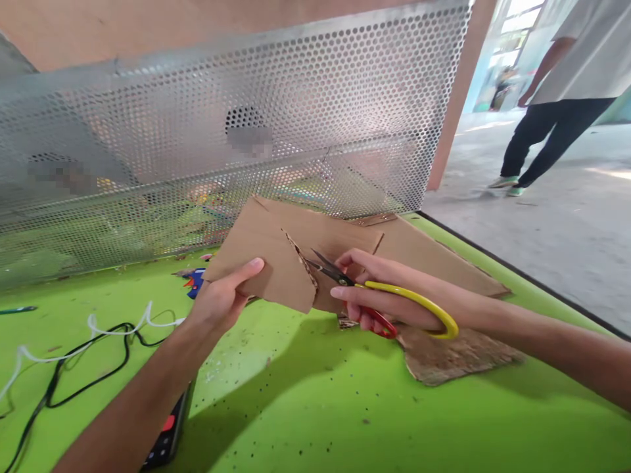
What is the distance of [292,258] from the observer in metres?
0.248

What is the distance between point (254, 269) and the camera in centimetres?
23.6

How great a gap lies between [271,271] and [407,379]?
261mm

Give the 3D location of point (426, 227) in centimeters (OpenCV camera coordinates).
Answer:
(28.7, -3.1, 56.4)

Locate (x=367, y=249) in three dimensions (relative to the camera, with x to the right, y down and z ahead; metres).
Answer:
(0.064, 0.021, 0.263)

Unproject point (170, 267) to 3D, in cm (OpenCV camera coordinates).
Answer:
(-44.0, 12.6, 59.8)

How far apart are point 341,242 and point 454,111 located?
2.244m

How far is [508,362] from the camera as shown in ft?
0.925

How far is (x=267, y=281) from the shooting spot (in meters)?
0.243

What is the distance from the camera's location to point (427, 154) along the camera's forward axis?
20.07 inches

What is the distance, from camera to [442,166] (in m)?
2.293

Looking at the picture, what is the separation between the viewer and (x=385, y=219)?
23.90 inches

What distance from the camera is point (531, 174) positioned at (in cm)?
195.0

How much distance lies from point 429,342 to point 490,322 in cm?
18.9

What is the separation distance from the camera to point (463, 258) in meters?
0.437

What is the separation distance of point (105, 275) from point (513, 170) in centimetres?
298.0
